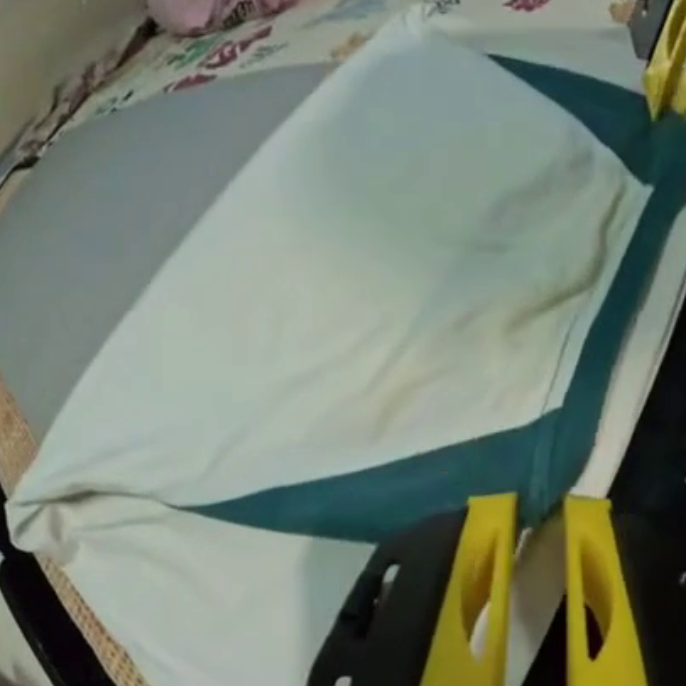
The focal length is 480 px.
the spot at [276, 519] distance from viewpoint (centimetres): 23.2
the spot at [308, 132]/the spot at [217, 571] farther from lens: spot at [308, 132]
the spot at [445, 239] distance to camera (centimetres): 26.5
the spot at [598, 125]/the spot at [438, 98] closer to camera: spot at [598, 125]
